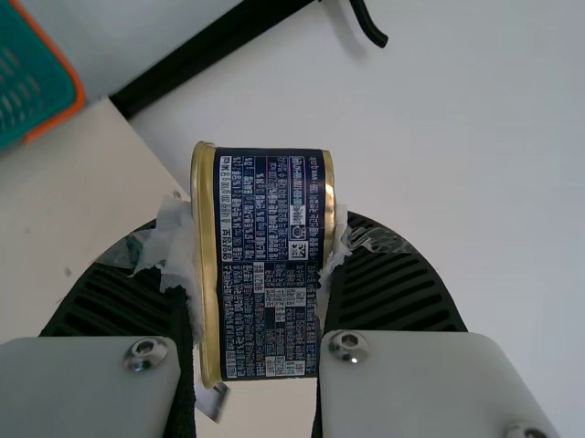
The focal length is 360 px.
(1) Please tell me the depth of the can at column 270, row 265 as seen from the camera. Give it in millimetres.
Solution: 112 millimetres
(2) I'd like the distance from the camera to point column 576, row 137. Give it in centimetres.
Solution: 48 centimetres
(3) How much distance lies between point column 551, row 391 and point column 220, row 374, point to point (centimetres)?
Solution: 93 centimetres
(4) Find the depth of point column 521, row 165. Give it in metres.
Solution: 0.51 metres
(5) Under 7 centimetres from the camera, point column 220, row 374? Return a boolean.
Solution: false
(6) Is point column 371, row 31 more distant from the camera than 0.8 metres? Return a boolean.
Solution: false
